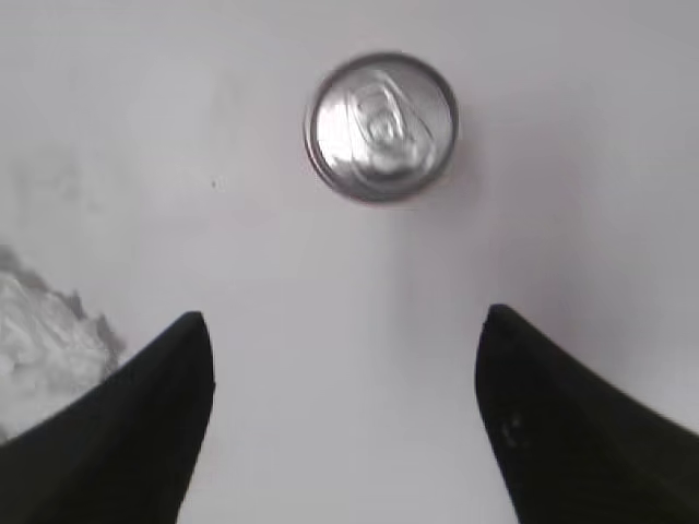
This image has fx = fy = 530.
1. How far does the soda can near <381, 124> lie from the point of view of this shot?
18.5 cm
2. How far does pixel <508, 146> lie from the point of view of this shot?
32.2 cm
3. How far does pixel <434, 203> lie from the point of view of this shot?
32.6 cm
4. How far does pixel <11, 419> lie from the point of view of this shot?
33.8 cm
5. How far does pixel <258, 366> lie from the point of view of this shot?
33.8 cm
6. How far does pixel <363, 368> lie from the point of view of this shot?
34.0 cm
